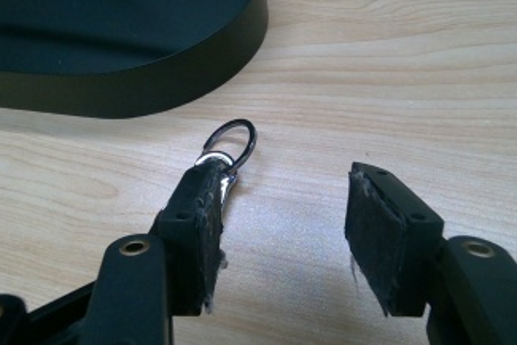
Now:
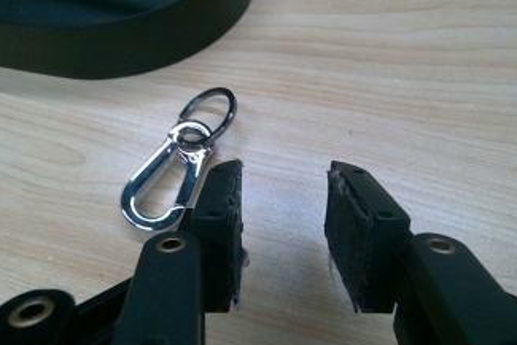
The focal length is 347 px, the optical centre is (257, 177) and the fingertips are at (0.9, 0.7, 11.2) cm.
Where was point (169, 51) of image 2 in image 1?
[191, 88]
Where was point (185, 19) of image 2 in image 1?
[205, 59]
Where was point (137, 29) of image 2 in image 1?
[163, 71]
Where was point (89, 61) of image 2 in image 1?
[120, 102]
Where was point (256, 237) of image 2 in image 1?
[280, 259]
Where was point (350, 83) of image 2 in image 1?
[364, 107]
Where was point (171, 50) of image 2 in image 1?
[193, 86]
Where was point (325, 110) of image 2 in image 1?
[341, 134]
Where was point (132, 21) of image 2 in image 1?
[159, 63]
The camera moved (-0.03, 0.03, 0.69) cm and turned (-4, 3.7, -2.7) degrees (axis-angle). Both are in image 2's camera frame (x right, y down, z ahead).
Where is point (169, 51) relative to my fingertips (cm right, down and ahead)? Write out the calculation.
Match in image 1: (191, 88)
Lens distortion: small
With the camera's turn undone = (191, 88) rotated by (4, -3.7, 2.7) degrees = (171, 56)
Shift in y = 56 - 51 = 5 px, too small to triangulate
Estimated depth ≈ 16.1 cm
Right of the camera = (x - centre x) · depth / focal length = (169 - 257) · 16.1 / 347 = -4.1 cm
Down from the camera = (y - centre y) · depth / focal length = (51 - 177) · 16.1 / 347 = -5.8 cm
From the fingertips = (right, down, depth) - fingertips = (-4.1, -5.8, 16.1) - (0.9, 0.7, 11.2) = (-5.0, -6.5, 4.9) cm
Between the fingers? no
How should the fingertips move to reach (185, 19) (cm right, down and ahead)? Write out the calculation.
Match in image 1: (205, 59)
Lens distortion: small
With the camera's turn undone = (205, 59) rotated by (4, -3.7, 2.7) degrees = (187, 27)
Shift in y = 27 - 19 = 8 px, too small to triangulate
Estimated depth ≈ 15.2 cm
Right of the camera = (x - centre x) · depth / focal length = (185 - 257) · 15.2 / 347 = -3.2 cm
Down from the camera = (y - centre y) · depth / focal length = (19 - 177) · 15.2 / 347 = -6.9 cm
From the fingertips = (right, down, depth) - fingertips = (-3.2, -6.9, 15.2) - (0.9, 0.7, 11.2) = (-4.1, -7.6, 4.0) cm
Between the fingers? no
